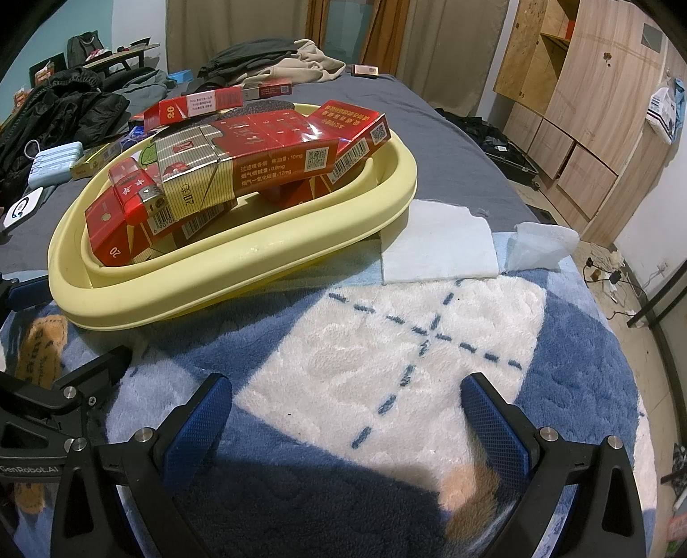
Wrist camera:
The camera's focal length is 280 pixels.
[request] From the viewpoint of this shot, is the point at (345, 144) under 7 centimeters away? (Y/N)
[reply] N
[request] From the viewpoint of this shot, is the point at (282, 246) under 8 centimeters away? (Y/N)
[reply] N
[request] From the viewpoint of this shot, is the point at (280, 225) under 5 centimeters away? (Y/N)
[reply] N
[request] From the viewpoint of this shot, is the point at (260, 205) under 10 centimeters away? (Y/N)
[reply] N
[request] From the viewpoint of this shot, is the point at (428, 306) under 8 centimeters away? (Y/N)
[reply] N
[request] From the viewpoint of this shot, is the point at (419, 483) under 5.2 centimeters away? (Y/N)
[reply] N
